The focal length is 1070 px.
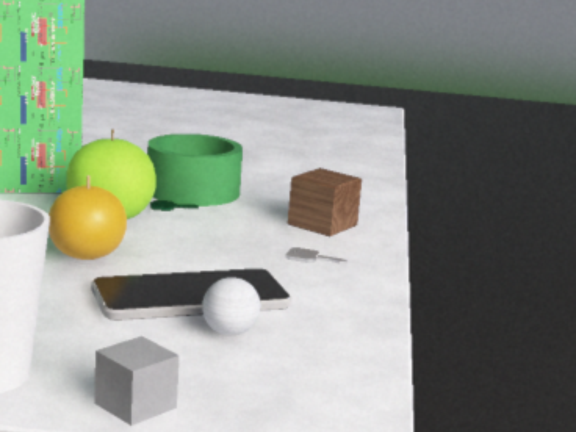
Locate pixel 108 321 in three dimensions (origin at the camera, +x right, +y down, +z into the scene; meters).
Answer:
(-0.125, 0.074, 0.747)

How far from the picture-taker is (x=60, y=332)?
0.724 metres

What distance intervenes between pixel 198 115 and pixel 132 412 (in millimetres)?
816

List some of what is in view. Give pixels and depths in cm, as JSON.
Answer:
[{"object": "phone", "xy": [177, 293], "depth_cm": 78.4}, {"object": "cube", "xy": [324, 201], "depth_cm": 95.2}]

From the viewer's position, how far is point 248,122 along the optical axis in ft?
4.486

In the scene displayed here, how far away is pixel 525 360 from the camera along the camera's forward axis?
2.327 meters

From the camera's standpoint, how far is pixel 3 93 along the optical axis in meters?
0.980

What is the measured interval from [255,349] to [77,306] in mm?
140

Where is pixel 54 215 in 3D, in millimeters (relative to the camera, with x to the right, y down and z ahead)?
(-183, -1, 837)

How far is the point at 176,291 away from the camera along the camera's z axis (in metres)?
0.787

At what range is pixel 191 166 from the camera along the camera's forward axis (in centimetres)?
100.3

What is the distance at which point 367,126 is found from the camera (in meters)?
1.402

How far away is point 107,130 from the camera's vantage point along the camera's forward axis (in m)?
1.272
